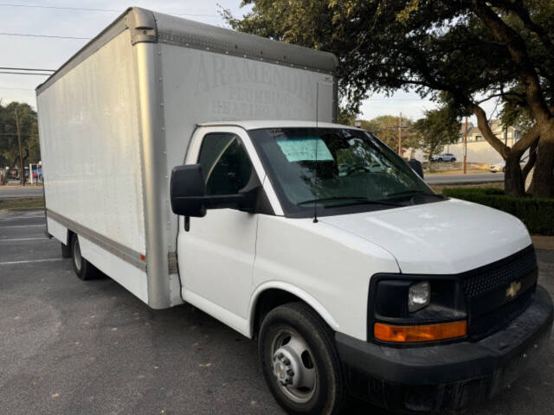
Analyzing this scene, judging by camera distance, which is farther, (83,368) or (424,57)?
(424,57)

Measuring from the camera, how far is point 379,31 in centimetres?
921

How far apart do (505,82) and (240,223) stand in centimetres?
1246

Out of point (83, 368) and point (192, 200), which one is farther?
point (83, 368)

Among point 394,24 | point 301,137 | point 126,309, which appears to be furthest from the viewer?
point 394,24

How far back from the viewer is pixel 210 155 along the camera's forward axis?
380 cm

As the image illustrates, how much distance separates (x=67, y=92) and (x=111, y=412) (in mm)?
4309

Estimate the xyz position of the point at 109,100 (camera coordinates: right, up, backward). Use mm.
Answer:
(-1723, 1100, -4531)

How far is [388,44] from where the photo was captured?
32.8 ft

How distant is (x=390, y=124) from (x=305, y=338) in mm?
74354

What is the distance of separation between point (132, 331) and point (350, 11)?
634 centimetres

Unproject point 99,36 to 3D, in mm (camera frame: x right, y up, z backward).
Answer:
(-1858, 1786, -4602)

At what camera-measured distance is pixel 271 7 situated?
39.0 ft

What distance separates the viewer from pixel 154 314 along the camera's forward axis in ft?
17.1

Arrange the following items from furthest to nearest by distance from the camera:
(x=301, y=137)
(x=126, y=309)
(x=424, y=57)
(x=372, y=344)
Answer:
(x=424, y=57)
(x=126, y=309)
(x=301, y=137)
(x=372, y=344)

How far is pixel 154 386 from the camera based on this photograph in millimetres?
3559

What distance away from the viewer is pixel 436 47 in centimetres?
1190

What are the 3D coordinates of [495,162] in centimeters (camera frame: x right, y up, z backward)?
(3473, 722, -7000)

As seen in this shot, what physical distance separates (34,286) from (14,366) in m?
2.82

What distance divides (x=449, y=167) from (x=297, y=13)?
55488mm

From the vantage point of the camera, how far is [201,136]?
3.94m

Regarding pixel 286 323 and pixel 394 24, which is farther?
pixel 394 24

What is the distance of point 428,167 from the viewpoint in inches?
2205
